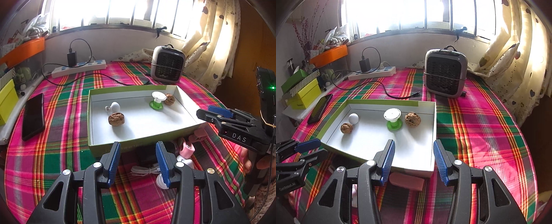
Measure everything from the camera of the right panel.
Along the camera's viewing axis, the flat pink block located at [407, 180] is 0.121 meters out.
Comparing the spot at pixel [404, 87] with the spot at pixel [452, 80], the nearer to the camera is the spot at pixel [452, 80].
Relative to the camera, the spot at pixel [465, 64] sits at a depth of 0.216 meters.
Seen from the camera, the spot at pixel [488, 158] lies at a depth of 0.150 meters.
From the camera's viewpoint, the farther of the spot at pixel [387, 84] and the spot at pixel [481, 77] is the spot at pixel [481, 77].
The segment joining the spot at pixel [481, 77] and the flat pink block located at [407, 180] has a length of 0.547 meters.
